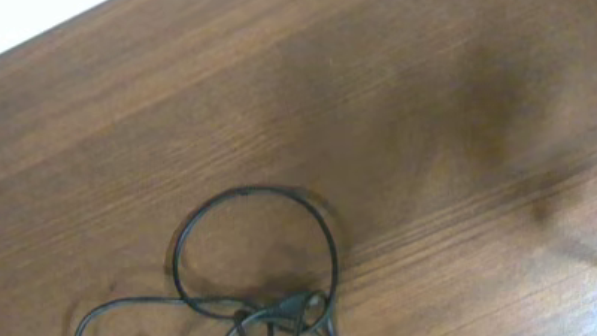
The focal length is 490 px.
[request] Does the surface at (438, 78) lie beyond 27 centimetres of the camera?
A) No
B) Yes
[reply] B) Yes
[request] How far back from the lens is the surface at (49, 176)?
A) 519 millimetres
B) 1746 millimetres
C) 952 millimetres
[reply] A) 519 millimetres
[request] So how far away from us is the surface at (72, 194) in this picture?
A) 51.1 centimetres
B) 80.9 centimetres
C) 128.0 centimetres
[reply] A) 51.1 centimetres
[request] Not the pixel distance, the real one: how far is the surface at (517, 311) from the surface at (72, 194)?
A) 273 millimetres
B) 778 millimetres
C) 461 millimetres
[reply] C) 461 millimetres
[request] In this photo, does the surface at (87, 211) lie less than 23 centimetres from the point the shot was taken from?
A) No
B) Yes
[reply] A) No
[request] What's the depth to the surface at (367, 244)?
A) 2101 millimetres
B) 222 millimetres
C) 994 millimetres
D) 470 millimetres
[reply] D) 470 millimetres
